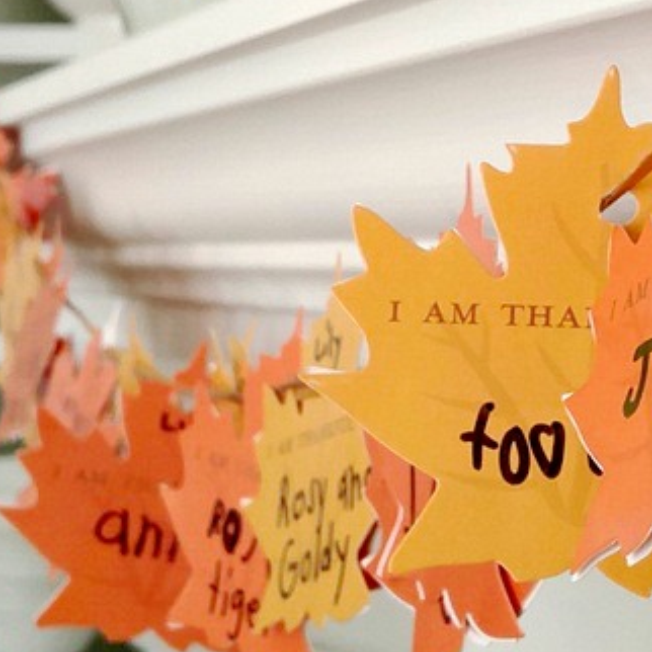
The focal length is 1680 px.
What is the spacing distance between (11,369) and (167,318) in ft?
0.33

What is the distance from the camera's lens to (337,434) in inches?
19.5

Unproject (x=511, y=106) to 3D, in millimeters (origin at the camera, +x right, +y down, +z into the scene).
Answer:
(51, -60, 458)

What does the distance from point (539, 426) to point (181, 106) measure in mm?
444

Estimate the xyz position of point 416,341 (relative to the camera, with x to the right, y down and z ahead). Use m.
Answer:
(0.02, 0.00, 0.35)

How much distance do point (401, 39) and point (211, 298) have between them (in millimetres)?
448

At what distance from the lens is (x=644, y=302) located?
30cm

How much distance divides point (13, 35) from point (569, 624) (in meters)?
1.32

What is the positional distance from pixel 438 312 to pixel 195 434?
0.26m

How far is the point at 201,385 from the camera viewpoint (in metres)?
0.67

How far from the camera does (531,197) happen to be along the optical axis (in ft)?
1.14

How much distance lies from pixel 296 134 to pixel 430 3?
17cm

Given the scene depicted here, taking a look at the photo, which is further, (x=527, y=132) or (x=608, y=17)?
(x=527, y=132)

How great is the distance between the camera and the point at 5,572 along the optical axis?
183 cm

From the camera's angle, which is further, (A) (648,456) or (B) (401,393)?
(B) (401,393)

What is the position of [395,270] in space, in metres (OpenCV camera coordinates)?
(0.01, -0.01, 0.36)

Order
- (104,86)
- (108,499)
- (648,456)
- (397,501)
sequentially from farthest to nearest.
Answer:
(104,86) > (108,499) > (397,501) > (648,456)

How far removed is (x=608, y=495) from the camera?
30cm

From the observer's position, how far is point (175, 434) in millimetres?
731

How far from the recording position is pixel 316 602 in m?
0.50

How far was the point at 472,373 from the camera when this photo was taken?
1.14 feet

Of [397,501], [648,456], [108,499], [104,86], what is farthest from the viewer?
[104,86]

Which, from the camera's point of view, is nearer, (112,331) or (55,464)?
(55,464)
